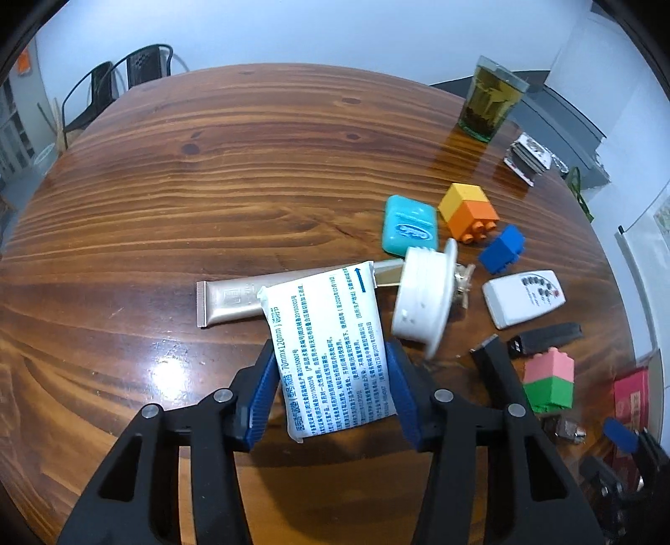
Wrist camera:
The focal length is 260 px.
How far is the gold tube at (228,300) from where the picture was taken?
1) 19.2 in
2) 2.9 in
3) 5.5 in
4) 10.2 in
3)
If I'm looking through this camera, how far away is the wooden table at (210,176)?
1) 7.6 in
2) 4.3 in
1)
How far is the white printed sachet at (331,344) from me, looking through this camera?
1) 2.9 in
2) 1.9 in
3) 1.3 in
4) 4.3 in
4)
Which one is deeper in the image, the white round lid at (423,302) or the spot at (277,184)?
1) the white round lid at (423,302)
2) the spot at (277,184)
2)
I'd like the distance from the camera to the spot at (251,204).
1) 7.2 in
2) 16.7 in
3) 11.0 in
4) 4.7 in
1)
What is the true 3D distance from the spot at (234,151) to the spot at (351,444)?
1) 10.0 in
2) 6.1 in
1)
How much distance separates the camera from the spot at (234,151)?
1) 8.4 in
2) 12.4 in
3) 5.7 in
1)
